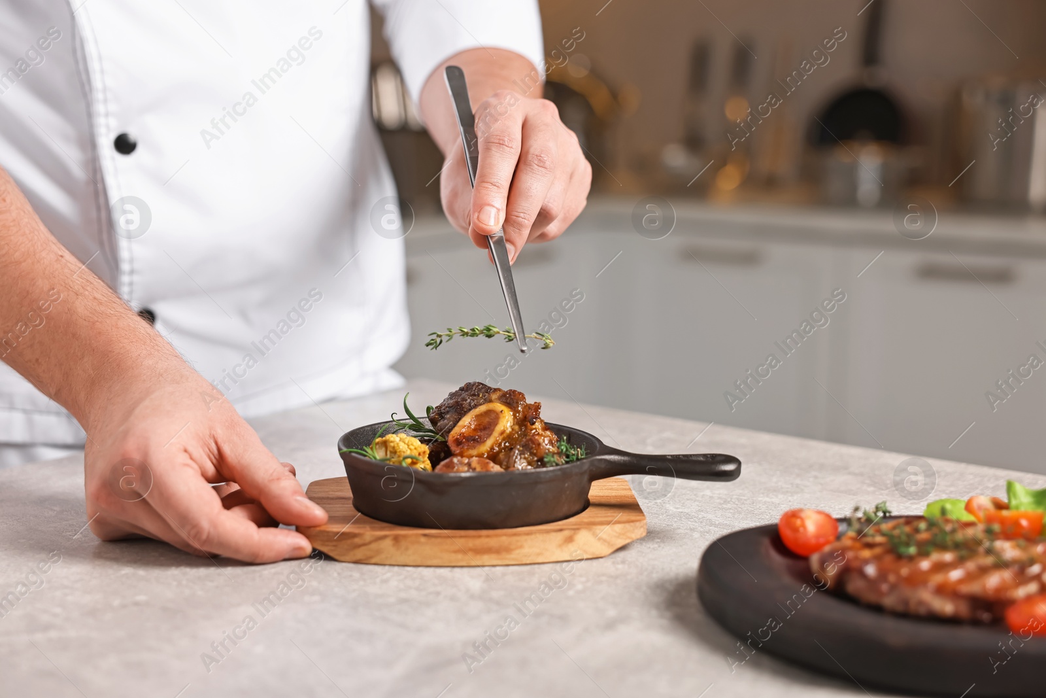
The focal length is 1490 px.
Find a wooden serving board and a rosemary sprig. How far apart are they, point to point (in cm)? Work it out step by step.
Wooden serving board: at (474, 546), depth ≈ 84.5 cm
Rosemary sprig: at (484, 333), depth ≈ 97.8 cm
Difference in the image plane ≈ 12.3 cm
Depth difference = 97.8 - 84.5 = 13.3 cm
Total distance = √(difference in the image plane² + depth difference²) = √(12.3² + 13.3²) = 18.1 cm
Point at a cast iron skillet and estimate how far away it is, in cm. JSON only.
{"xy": [505, 488], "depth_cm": 84.4}
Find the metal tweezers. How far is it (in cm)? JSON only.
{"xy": [473, 164], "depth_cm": 106.4}
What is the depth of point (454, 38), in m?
1.281
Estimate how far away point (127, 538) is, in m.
0.892
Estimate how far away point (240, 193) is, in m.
1.210
